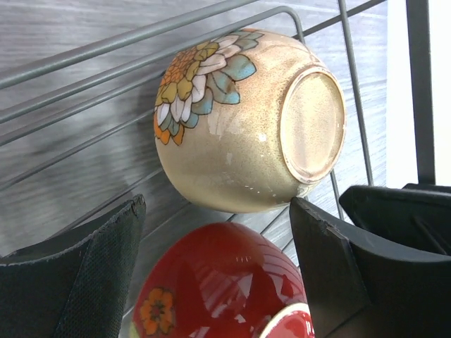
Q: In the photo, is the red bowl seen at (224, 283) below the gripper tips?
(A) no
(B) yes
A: (B)
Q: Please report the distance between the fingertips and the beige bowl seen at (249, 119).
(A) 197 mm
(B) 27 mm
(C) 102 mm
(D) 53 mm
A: (D)
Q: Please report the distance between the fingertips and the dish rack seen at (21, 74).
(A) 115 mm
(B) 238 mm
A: (A)
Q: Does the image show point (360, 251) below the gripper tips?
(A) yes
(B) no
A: (A)
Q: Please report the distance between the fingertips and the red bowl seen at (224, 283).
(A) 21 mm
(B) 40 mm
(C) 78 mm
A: (B)
